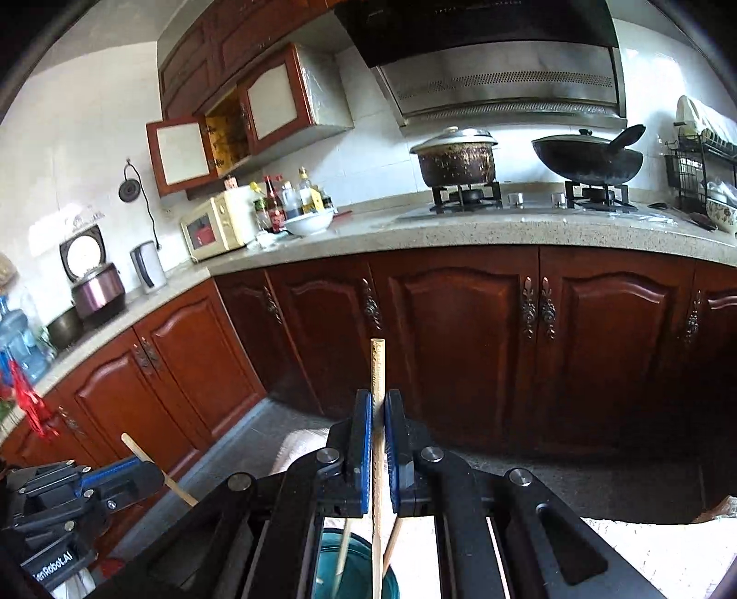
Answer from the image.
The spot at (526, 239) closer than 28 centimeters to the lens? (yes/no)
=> No.
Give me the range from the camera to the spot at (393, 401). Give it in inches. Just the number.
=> 4.7
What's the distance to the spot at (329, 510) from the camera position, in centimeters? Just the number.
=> 6.8
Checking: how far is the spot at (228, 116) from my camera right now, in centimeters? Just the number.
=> 111.5
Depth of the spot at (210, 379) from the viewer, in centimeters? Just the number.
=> 111.1
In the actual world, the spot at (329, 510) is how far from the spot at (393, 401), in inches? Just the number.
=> 2.3
